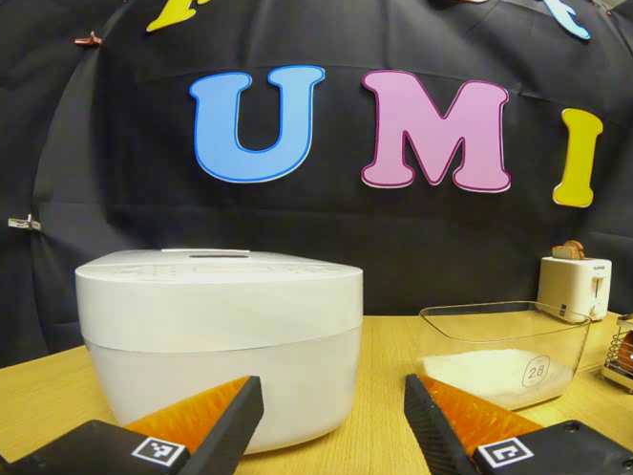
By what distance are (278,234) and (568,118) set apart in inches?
31.74

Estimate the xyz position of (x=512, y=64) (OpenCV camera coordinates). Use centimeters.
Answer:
(48.1, -50.0, 53.1)

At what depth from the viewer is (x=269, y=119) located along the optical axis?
642mm

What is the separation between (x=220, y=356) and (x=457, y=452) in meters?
0.15

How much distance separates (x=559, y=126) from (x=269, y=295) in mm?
802

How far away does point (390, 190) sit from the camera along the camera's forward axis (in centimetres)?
64.4

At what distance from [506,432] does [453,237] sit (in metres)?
0.63

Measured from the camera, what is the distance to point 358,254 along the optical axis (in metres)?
0.69

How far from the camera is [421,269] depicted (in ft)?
2.21

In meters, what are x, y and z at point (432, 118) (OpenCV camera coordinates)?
(0.250, -0.298, 0.593)

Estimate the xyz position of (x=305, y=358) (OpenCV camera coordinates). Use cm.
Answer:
(-0.9, 9.9, 20.5)

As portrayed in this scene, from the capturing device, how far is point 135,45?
2.118 ft

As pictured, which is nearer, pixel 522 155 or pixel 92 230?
pixel 522 155

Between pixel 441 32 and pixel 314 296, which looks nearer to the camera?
pixel 314 296

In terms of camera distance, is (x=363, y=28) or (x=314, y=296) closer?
(x=314, y=296)

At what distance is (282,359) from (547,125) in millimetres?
794

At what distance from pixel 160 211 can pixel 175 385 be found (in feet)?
2.14

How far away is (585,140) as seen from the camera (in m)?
0.51

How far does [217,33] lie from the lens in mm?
624

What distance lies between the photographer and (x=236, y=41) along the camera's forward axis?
2.039ft

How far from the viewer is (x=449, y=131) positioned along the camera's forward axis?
1.940 feet

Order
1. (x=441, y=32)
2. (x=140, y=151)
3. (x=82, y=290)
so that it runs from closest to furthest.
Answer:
1. (x=82, y=290)
2. (x=441, y=32)
3. (x=140, y=151)

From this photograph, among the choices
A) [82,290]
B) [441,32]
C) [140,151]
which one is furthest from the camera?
[140,151]
